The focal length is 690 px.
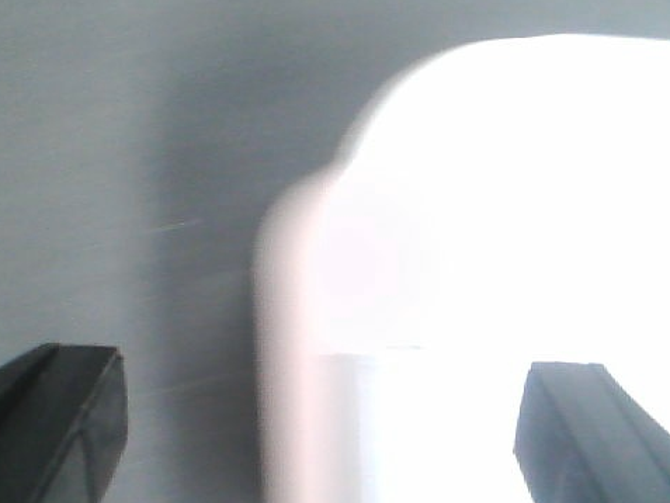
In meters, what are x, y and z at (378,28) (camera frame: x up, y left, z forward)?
(0.098, -0.019, 0.307)

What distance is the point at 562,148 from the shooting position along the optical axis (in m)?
0.287

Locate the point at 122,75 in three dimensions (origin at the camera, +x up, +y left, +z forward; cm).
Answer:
(7.3, 8.7, 28.4)

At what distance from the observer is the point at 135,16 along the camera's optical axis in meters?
0.287

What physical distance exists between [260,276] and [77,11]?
131 mm

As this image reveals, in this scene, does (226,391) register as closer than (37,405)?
No

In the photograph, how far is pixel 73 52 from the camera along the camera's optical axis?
0.921ft

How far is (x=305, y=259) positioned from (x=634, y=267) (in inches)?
5.36

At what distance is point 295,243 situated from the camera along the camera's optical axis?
0.939ft

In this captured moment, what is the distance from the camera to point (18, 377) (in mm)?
102

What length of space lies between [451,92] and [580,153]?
5.9cm

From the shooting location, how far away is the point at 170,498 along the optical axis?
0.914 feet

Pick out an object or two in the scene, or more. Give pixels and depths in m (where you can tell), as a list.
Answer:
- white bin [554, 226]
- grey bench [48, 158]: 0.277 m

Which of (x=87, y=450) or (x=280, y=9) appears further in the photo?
(x=280, y=9)

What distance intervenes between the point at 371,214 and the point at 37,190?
0.444ft

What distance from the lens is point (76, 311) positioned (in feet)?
0.907

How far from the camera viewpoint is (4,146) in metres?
0.274
